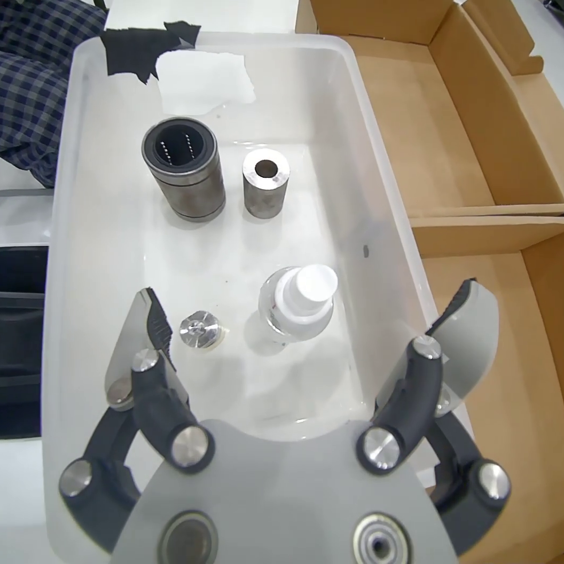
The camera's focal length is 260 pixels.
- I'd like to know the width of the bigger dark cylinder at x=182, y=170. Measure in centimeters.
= 4.9
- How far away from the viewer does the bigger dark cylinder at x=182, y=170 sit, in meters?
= 0.170
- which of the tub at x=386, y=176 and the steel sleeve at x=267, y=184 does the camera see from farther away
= steel sleeve
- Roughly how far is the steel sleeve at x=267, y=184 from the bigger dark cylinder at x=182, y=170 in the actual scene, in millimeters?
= 61
